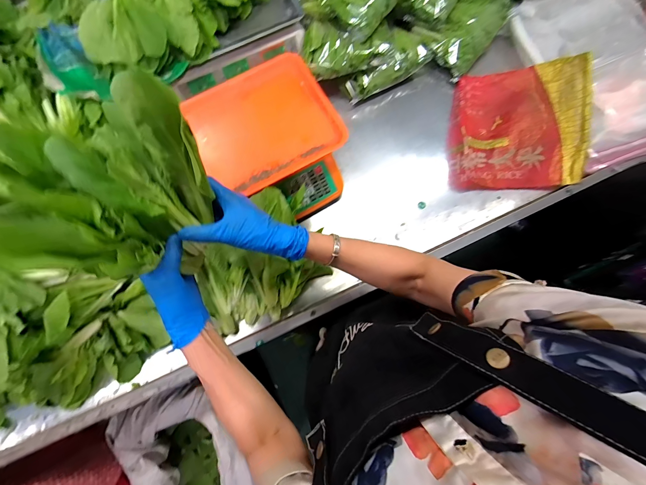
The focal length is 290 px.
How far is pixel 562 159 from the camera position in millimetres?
625

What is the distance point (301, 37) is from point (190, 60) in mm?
250

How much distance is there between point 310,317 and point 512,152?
562 mm

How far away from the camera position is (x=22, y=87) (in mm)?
487

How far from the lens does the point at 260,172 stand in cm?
53.7

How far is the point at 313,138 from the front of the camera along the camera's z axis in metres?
0.56

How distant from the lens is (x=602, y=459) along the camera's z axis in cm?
15.8

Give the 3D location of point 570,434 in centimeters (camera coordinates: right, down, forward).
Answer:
(15.0, 11.6, 17.4)

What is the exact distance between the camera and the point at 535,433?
0.618ft

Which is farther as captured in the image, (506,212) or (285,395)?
(285,395)

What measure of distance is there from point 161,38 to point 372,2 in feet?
1.34

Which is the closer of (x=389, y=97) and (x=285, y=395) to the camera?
(x=389, y=97)

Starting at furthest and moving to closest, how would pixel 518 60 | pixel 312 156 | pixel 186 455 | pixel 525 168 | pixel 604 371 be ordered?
pixel 186 455 → pixel 518 60 → pixel 525 168 → pixel 312 156 → pixel 604 371

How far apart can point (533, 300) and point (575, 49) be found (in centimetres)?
79.5

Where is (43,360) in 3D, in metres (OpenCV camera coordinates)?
(-0.495, 0.208, 0.509)

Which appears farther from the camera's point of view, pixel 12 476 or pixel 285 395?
pixel 285 395

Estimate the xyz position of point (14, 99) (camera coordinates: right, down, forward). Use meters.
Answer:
(-0.506, -0.235, 0.473)

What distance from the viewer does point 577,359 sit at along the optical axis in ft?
0.65

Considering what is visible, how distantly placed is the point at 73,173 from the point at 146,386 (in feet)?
1.48

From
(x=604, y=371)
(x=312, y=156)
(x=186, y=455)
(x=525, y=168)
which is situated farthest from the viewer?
(x=186, y=455)

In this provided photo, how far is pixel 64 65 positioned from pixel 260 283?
0.57 m

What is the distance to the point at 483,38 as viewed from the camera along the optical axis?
68.0 cm

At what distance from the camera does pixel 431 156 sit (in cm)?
68.2
